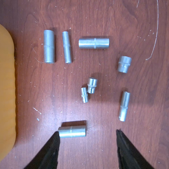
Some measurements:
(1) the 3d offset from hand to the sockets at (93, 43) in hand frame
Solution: 0.4 centimeters right, 7.4 centimeters up, 9.4 centimeters forward
